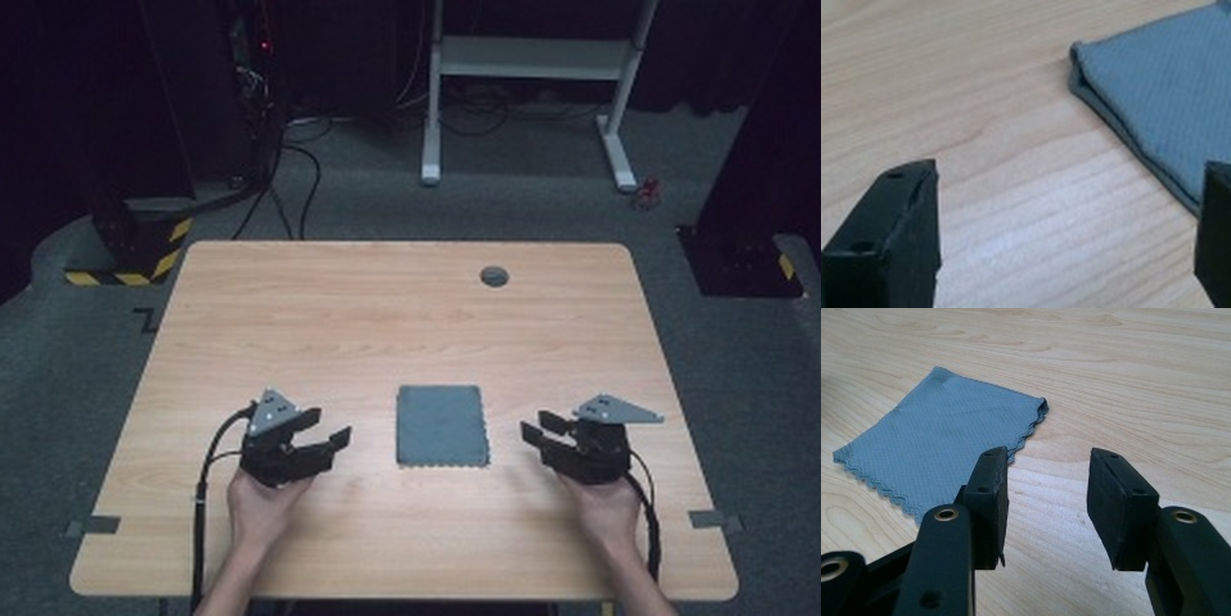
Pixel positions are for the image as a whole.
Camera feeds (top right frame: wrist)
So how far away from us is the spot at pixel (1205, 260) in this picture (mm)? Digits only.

89

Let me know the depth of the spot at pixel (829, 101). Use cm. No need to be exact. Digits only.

20

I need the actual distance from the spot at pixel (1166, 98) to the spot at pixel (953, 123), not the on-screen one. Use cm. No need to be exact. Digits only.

9

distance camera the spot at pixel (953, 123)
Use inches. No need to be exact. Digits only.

8

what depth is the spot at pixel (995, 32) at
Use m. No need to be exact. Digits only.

0.24

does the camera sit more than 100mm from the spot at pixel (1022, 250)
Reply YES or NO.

YES

